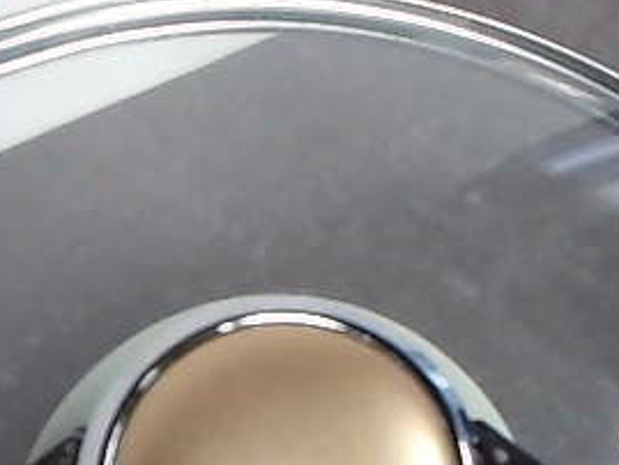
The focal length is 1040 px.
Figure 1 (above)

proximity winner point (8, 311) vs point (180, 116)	point (8, 311)
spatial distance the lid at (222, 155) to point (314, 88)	106 mm
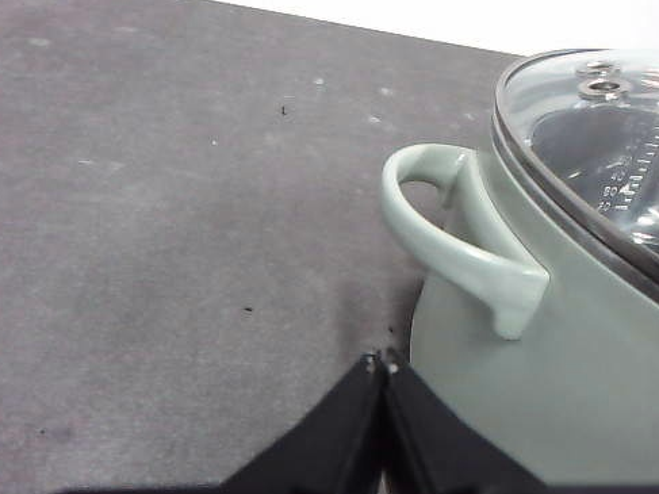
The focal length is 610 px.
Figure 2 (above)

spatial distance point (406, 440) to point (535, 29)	771 mm
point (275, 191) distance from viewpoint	408 mm
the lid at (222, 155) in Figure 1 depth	791 mm
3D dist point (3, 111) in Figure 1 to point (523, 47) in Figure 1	669 mm
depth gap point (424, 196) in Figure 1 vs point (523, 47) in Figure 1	533 mm
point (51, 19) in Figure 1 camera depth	187 mm
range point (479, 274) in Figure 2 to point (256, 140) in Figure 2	322 mm
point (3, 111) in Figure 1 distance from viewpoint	812 mm
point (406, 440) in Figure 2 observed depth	90 mm
